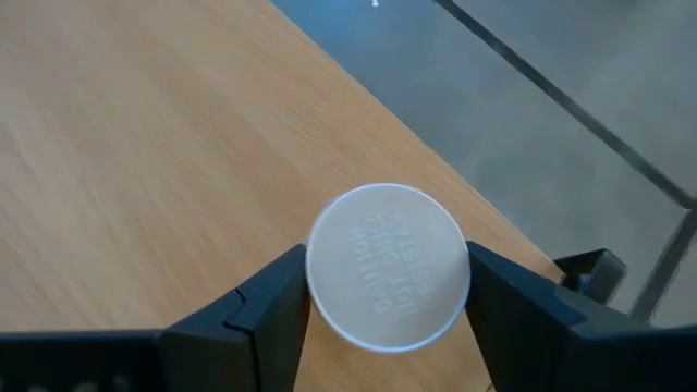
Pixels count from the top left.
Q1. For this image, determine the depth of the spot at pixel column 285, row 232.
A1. Roughly 0.158 metres.

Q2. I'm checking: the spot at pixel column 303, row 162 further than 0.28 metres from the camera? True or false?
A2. False.

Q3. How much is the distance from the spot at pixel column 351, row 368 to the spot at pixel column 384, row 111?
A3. Roughly 0.125 metres.

